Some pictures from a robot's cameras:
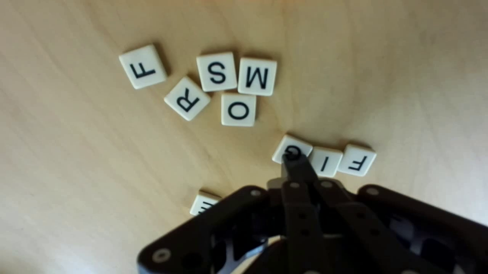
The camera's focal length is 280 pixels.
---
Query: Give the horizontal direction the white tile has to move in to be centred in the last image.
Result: Right
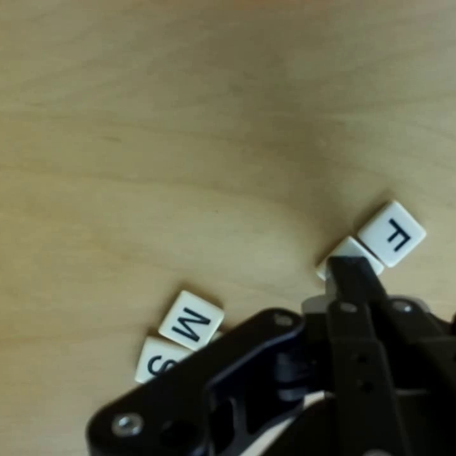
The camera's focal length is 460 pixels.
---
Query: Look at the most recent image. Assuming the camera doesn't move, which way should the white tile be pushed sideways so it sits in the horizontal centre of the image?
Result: Left
